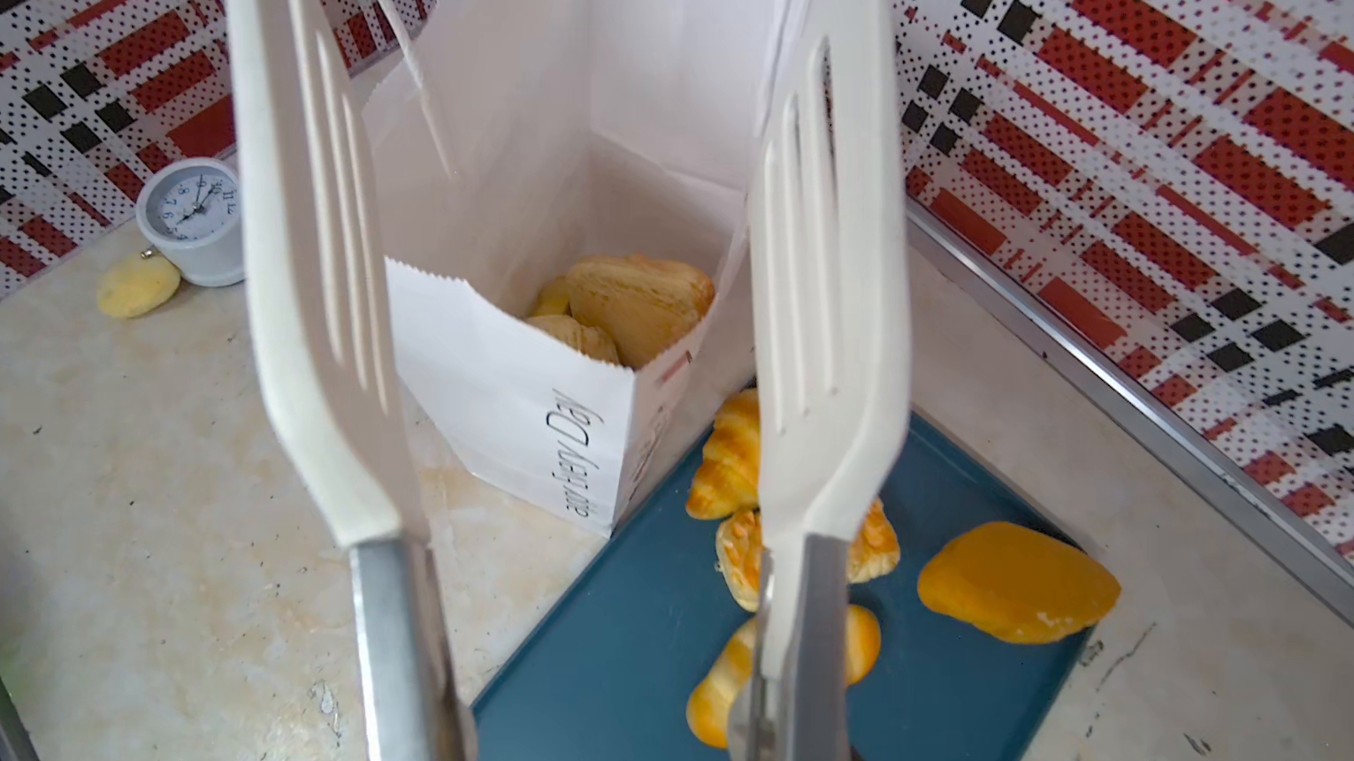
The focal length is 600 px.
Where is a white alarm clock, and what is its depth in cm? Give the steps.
Position in the image: (189, 200)
Edge pixels: (185, 159), (192, 283)
Size in the image = √((192 − 185)² + (283 − 159)²) = 124 px
Real size ≈ 9.1 cm
Depth = focal length × real size ÷ size in the image = 600 × 9.1 ÷ 124 = 44.0 cm
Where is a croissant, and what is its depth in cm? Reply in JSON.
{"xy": [726, 479], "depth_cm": 39.4}
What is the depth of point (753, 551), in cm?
36.9
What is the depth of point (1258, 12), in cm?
31.0
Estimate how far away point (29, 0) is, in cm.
42.5
